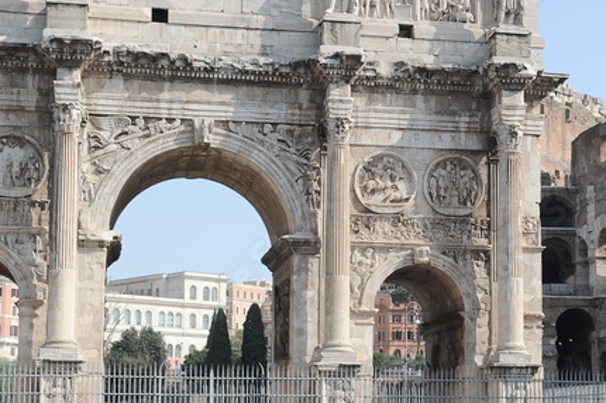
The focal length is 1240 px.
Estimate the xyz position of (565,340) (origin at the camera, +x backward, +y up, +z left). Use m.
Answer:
(-54.38, -6.16, -11.70)

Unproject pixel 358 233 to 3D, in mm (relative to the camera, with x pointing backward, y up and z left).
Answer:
(-22639, -580, -1021)

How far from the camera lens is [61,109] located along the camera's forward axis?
854 inches

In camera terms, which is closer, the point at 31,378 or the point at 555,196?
the point at 31,378

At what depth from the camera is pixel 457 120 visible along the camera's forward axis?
23.3m

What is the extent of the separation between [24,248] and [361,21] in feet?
23.8

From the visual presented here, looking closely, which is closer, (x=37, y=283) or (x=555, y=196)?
(x=37, y=283)

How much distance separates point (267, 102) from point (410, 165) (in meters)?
2.91

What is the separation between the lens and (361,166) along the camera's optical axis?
75.2 feet

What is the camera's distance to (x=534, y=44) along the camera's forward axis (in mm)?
23333

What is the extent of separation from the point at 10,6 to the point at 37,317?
5.53m

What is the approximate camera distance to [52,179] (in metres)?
22.0

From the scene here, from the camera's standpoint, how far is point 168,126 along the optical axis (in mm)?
22454

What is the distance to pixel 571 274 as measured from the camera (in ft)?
183

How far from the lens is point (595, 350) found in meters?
51.4

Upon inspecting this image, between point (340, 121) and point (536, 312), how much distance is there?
5068mm

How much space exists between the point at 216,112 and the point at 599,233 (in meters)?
32.5

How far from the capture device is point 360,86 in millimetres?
22910

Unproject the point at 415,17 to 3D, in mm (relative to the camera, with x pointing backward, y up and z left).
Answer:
(-23421, 3449, -2112)

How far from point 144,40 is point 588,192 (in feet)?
111
